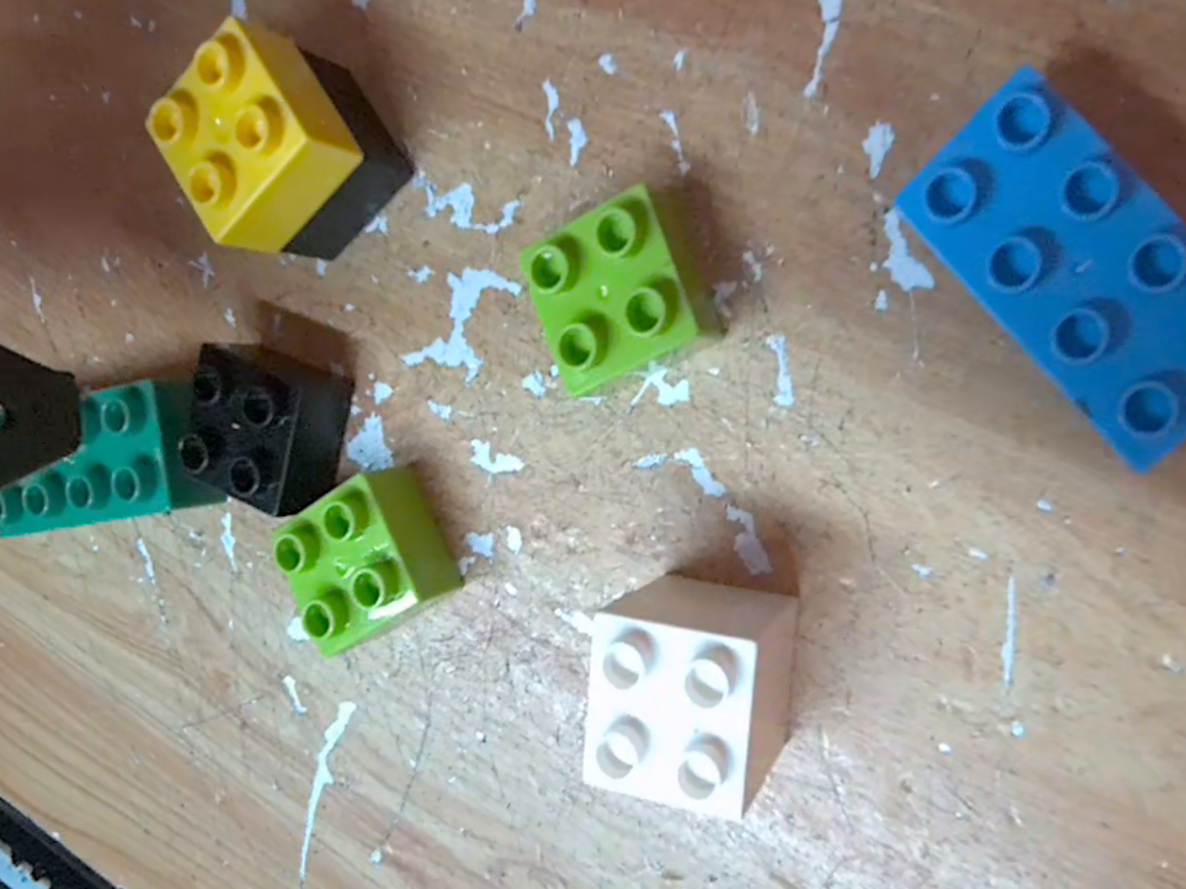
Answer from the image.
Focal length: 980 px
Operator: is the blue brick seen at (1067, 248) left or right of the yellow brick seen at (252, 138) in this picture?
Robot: right
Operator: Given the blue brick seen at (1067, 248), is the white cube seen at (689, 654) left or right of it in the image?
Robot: left
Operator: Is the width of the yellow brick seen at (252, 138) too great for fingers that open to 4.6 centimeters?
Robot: No
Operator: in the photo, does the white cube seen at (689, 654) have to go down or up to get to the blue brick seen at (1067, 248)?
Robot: up
